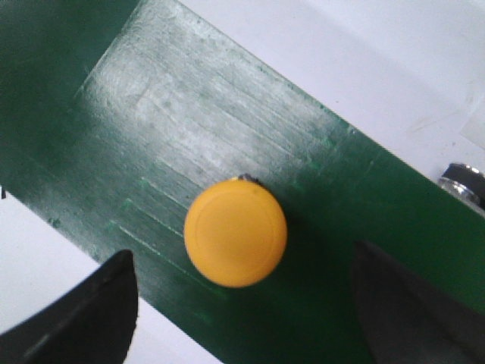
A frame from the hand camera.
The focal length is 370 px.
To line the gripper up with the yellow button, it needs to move 4 mm left.
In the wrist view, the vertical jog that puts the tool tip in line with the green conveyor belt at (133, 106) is 34 mm up.
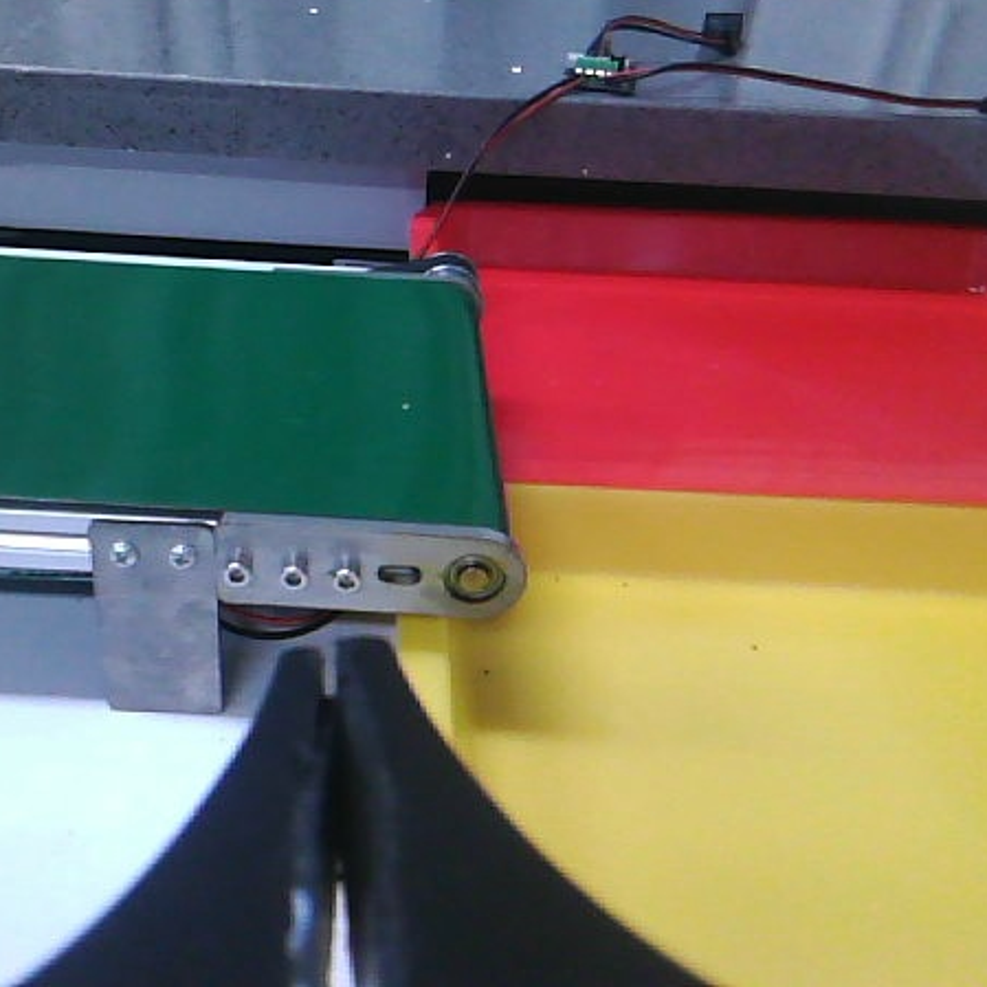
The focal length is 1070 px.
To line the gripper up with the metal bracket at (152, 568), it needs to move 49 mm left.
